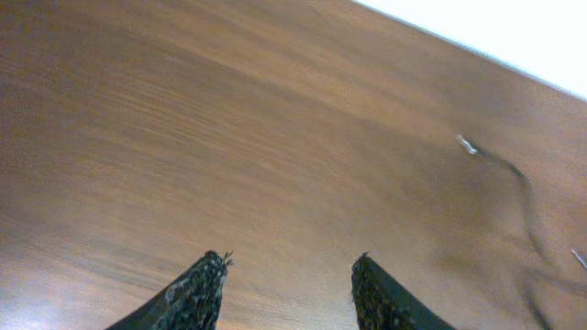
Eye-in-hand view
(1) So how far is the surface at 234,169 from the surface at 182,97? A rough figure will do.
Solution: roughly 104 millimeters
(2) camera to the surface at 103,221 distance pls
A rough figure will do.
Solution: roughly 323 millimeters
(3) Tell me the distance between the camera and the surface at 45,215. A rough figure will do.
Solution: roughly 315 millimeters
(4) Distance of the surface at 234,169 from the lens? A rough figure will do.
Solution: roughly 350 millimeters
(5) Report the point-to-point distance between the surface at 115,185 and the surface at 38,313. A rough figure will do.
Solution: roughly 148 millimeters
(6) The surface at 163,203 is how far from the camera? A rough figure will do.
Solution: roughly 334 millimeters
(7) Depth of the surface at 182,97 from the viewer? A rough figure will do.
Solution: roughly 350 millimeters
